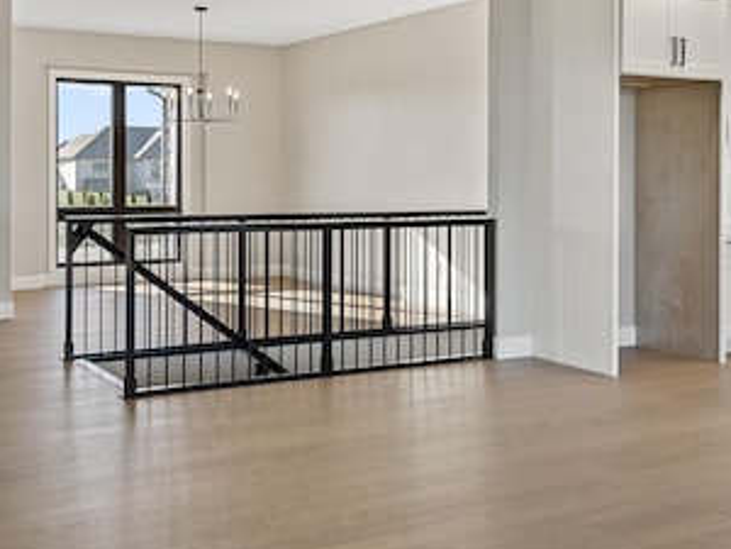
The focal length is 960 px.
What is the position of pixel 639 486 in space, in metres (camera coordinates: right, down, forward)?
(1.03, 0.79, 3.80)

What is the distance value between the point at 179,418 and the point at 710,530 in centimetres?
247

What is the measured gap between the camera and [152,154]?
36.7 ft

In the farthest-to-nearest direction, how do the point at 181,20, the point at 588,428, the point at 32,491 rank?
the point at 181,20 > the point at 588,428 > the point at 32,491

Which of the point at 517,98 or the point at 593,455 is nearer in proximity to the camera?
the point at 593,455

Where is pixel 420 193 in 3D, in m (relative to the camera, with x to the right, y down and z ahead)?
(0.54, -0.81, 9.55)

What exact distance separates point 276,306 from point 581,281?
11.0ft

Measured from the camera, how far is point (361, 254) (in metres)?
10.5

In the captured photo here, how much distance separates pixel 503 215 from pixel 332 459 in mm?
2753

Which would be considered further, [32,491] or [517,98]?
[517,98]

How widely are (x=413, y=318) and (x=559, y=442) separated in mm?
3913

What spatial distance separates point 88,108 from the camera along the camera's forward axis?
35.1 feet

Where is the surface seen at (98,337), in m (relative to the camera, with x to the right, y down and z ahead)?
(-1.96, 0.46, 6.98)

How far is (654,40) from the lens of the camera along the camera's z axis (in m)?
5.82

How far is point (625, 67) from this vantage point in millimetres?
5695

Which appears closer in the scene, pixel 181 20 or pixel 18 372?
pixel 18 372

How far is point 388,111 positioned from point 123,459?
6.49 meters

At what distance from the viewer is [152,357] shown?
20.0 ft

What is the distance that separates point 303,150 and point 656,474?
8107 millimetres

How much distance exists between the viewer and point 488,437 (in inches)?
176

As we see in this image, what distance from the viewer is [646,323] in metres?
6.92

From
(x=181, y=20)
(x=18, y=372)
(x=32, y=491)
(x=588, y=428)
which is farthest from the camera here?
(x=181, y=20)

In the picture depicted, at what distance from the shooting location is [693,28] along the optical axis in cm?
599
